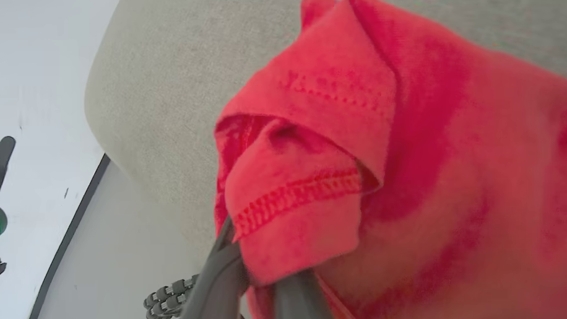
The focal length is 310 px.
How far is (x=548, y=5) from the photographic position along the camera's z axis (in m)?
0.156

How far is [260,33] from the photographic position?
26.7 centimetres

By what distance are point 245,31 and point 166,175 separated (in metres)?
0.173

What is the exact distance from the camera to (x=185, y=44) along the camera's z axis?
1.100 feet

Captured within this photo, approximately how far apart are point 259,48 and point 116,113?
0.283 meters

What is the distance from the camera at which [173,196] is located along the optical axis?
31.9 cm

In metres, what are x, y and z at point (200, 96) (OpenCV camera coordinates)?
(-0.083, -0.064, 0.302)

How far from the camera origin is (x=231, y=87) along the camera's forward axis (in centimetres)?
27.5

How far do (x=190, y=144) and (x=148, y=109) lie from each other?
0.107 m

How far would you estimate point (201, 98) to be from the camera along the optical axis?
30.1 centimetres

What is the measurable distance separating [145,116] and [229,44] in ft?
0.516

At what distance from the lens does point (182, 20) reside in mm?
352

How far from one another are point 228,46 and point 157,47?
0.142 meters

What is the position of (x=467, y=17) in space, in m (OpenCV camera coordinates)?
(0.099, -0.077, 0.176)

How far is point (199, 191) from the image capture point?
0.288m

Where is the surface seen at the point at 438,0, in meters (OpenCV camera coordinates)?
(0.089, -0.092, 0.187)

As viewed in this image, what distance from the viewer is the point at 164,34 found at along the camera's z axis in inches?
14.60
